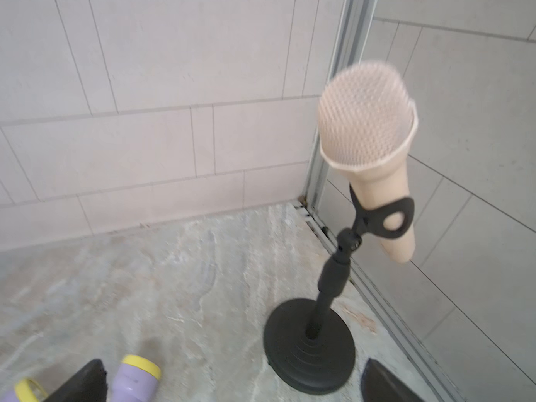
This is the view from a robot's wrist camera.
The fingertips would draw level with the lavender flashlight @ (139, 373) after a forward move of 11.8 centimetres.
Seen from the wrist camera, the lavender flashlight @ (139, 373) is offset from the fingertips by 9.8 centimetres to the left.
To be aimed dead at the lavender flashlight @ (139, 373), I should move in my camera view down.
